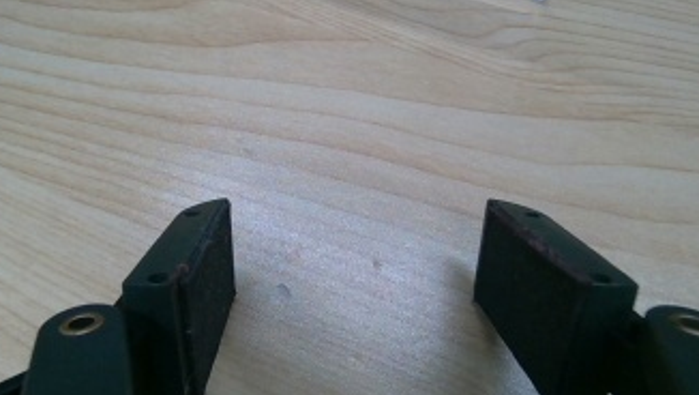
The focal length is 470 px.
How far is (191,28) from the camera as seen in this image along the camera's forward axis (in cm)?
16.3

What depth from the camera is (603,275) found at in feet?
0.232

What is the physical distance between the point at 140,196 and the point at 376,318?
0.240 feet

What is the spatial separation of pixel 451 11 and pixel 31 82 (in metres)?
0.147

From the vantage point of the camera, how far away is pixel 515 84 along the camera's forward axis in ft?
0.517

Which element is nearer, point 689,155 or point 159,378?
point 159,378

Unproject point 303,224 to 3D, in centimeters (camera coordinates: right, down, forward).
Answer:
(-1.3, 0.7, 12.6)

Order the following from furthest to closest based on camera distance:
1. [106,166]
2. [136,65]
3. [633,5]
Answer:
1. [633,5]
2. [136,65]
3. [106,166]

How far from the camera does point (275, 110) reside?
146 millimetres

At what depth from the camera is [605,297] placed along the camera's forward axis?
69 millimetres

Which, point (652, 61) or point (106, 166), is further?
point (652, 61)

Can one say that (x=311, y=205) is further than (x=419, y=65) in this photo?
No

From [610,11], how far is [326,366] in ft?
0.536

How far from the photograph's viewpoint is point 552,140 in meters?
0.146

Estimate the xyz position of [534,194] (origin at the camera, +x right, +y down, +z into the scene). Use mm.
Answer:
(52, -1, 136)

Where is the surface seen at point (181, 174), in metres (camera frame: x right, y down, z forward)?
(-0.049, -0.006, 0.132)

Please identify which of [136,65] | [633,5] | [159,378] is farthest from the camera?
[633,5]

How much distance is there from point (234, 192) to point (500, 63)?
99mm

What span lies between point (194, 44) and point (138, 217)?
69 mm

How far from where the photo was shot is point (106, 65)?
152mm

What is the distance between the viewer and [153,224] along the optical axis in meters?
0.123

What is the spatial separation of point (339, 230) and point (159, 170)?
55mm

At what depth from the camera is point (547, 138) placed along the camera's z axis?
0.482ft
